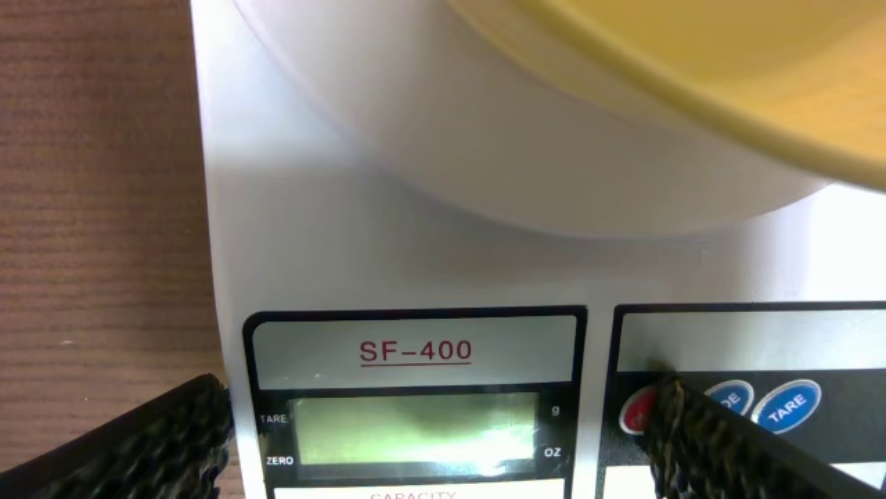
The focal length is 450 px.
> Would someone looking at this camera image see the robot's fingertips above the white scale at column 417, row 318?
no
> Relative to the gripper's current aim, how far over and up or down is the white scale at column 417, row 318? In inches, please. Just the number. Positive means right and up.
[-0.2, +0.9]
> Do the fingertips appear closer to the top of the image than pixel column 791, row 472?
yes
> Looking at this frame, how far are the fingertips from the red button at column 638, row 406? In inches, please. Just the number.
1.6
